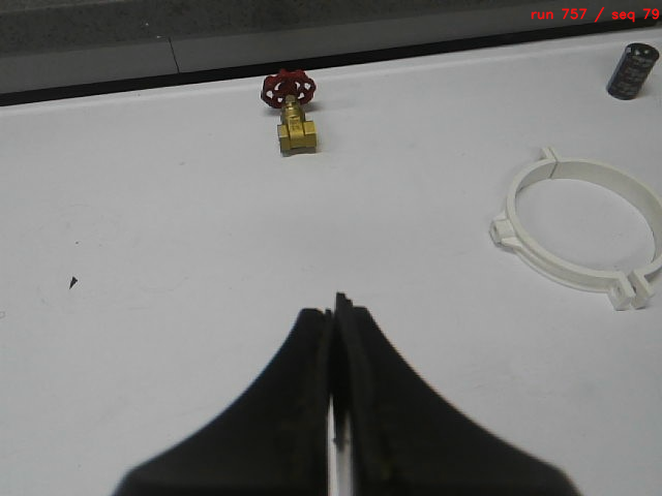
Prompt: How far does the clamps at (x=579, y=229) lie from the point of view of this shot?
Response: I'd estimate 41.0 cm.

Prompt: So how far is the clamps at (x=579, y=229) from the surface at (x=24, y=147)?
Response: Roughly 49.5 cm in a straight line.

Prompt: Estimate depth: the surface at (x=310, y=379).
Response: I'd say 8.7 cm.

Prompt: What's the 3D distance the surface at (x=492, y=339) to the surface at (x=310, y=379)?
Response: Roughly 29.4 cm.

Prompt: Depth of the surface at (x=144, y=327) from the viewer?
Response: The surface at (x=144, y=327) sits about 36.1 cm away.

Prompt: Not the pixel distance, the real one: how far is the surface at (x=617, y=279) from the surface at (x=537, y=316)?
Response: Best guess: 6.1 cm.

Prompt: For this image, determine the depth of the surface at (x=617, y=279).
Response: Roughly 36.1 cm from the viewpoint.

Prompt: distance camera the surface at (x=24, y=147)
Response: Roughly 47.5 cm from the viewpoint.

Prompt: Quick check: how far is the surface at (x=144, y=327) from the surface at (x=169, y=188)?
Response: roughly 13.3 cm

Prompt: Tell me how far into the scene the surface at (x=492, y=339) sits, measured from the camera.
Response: It's roughly 35.2 cm from the lens.

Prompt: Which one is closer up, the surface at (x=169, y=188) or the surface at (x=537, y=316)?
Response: That's the surface at (x=537, y=316).

